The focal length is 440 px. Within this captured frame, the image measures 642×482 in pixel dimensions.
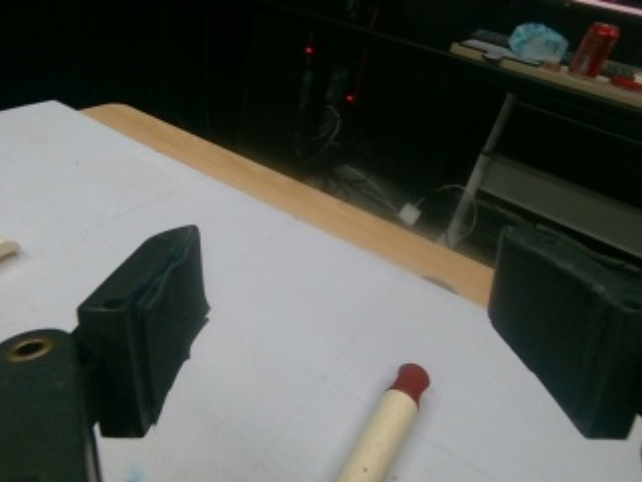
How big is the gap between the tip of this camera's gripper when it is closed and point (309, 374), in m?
0.197

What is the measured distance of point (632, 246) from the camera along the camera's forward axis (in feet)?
4.696

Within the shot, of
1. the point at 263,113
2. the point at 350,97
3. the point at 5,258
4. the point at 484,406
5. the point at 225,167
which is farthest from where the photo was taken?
the point at 350,97

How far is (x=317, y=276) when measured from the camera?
0.375 meters

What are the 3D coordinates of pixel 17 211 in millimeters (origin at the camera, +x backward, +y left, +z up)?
(-373, 266, 25)

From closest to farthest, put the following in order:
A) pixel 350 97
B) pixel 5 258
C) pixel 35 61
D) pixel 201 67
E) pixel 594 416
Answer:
pixel 594 416 < pixel 5 258 < pixel 35 61 < pixel 201 67 < pixel 350 97

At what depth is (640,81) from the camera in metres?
1.064

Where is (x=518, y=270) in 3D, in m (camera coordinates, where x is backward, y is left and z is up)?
(-0.090, -0.041, -0.006)

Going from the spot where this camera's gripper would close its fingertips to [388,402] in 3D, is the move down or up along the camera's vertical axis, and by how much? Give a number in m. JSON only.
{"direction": "down", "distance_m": 0.089}

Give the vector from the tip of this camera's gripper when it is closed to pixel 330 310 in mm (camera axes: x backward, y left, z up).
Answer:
(-231, 0, -48)

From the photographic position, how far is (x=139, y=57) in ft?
4.220

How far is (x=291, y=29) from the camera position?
1.401 m

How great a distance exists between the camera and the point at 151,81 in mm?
1365

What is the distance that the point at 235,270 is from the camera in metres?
0.362

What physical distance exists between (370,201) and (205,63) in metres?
0.859

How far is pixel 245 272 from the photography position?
1.191 ft

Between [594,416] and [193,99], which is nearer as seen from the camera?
[594,416]

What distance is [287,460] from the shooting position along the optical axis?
0.790ft

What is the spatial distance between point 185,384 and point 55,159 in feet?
1.065

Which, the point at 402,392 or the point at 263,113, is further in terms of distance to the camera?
the point at 263,113

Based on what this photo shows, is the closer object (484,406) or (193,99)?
(484,406)

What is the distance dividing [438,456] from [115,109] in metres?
0.612

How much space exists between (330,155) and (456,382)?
173.7cm

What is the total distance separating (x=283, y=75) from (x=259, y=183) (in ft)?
3.528

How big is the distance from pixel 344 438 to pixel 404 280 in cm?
16.9

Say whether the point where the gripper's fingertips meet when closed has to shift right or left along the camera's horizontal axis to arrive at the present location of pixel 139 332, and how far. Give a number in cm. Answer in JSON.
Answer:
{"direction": "left", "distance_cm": 3.5}

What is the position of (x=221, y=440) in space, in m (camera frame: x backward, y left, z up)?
(-0.243, 0.056, -0.112)
